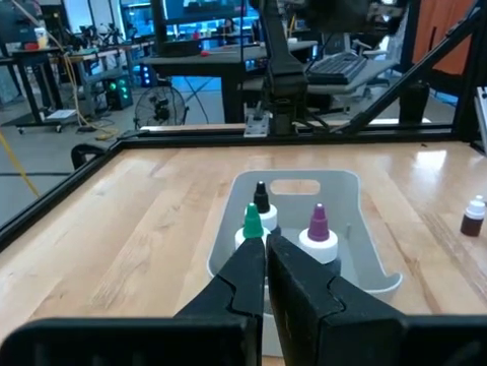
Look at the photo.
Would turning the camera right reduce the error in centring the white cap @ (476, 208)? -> yes
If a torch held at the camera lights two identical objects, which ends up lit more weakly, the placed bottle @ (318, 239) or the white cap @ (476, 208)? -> the white cap
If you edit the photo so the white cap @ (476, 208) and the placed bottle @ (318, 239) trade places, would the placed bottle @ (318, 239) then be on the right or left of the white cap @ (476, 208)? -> right
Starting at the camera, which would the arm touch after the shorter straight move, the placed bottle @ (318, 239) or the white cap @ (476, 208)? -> the placed bottle
